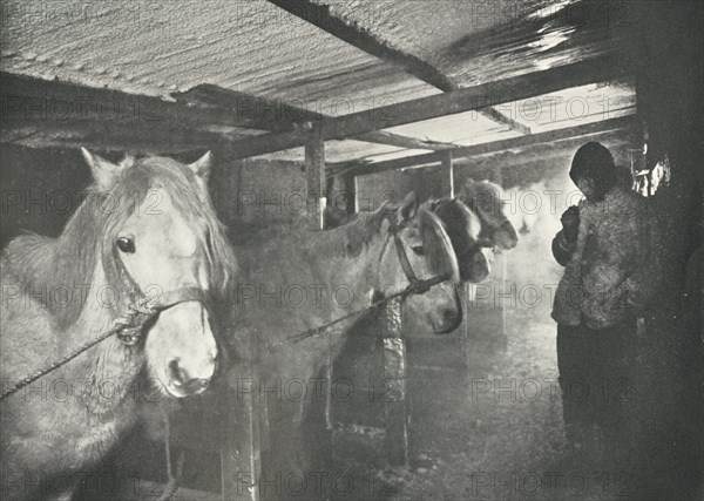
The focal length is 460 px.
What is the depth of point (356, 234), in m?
3.64
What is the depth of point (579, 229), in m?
2.76
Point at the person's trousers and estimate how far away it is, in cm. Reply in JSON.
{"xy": [596, 378], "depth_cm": 278.5}
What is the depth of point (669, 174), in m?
2.37
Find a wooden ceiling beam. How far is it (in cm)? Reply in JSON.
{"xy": [439, 107], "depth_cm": 294.8}
